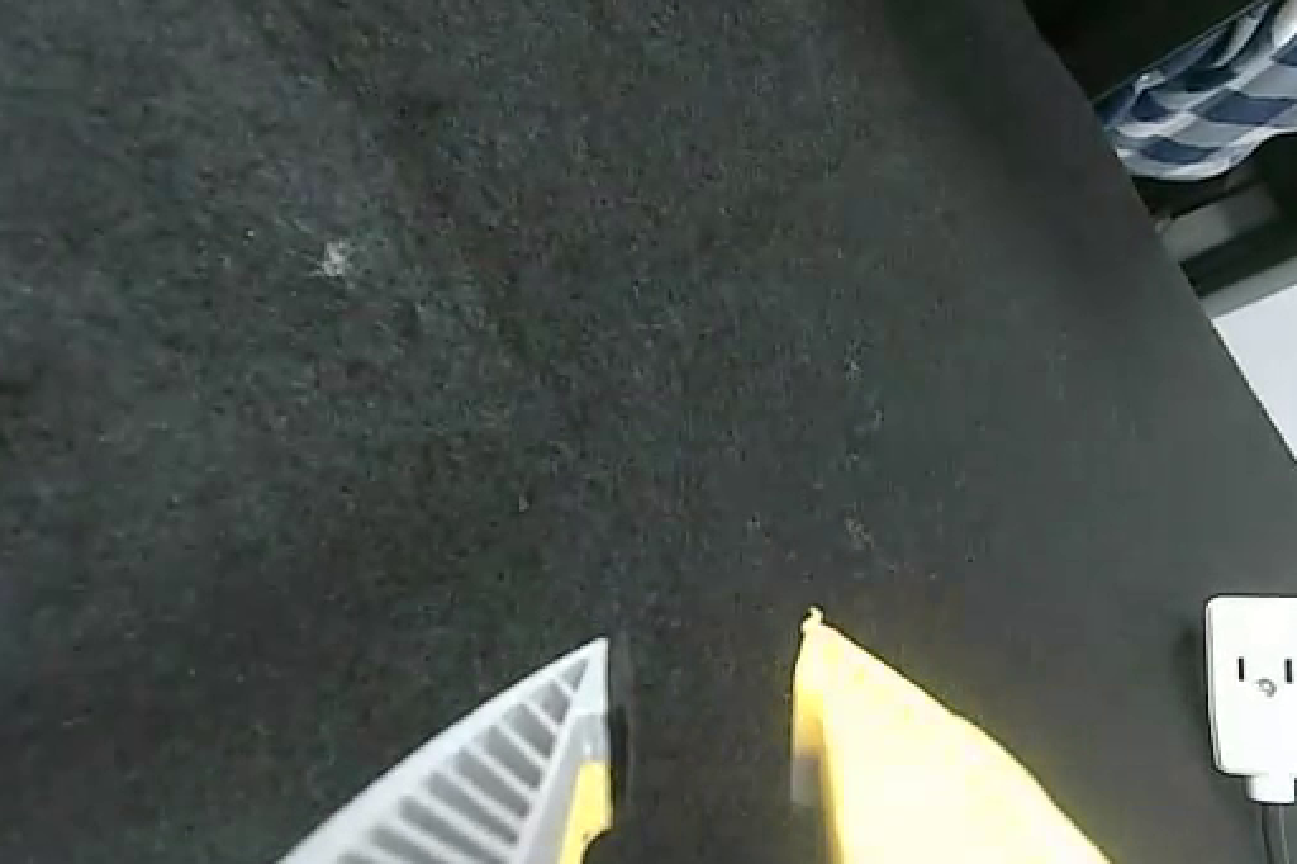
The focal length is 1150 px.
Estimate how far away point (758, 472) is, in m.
0.236
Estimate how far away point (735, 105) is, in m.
0.267
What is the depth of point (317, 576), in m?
0.171
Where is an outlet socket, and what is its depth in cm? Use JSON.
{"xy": [1267, 680], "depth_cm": 31.2}
